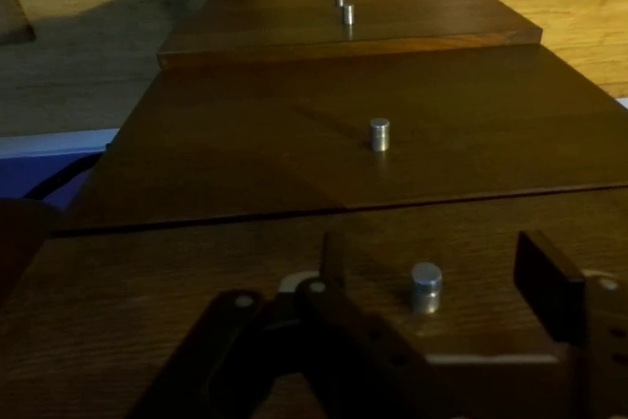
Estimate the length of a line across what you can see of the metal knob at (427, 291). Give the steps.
Physical size ≈ 1.9 cm
Endpoints: (427, 262), (427, 313)
Size in the image = 313 - 262 = 51 px
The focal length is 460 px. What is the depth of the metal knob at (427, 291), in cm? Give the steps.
Depth = focal length · physical size / size in the image = 460 · 1.9 / 51 = 17.1 cm
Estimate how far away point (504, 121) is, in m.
0.30
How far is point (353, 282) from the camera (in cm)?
18.9
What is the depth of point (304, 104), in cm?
34.1
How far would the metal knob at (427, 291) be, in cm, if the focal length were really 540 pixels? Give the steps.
Depth = focal length · physical size / size in the image = 540 · 1.9 / 51 = 20.1 cm
